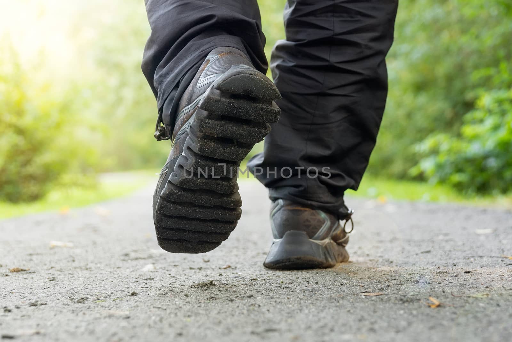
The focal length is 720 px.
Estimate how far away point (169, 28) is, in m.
0.910
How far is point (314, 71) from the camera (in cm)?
106.0
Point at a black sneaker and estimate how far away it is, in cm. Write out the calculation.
Position in the image: (211, 152)
Edge pixels: (179, 252), (242, 53)
Apparent size = √((242 - 179)² + (252 - 53)²) = 209 px
Actual size ≈ 25.0 cm
Depth = focal length · actual size / apparent size = 720 · 25.0 / 209 = 86.1 cm
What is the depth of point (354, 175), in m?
1.075
